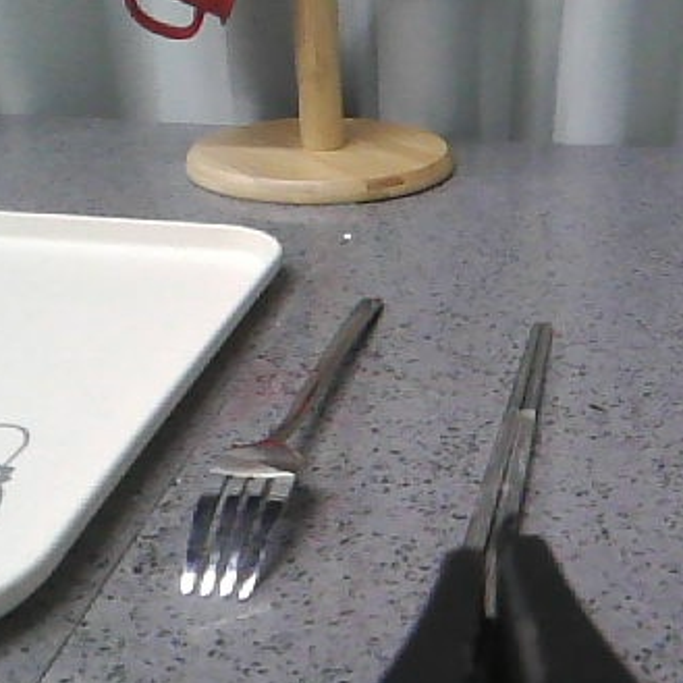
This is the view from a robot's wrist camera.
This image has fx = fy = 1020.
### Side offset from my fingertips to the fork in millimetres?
69 mm to the left

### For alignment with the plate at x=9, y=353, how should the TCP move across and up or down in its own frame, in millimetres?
170 mm to the left, 61 mm down

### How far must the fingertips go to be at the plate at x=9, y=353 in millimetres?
299 mm

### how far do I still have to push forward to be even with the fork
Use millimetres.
139 mm

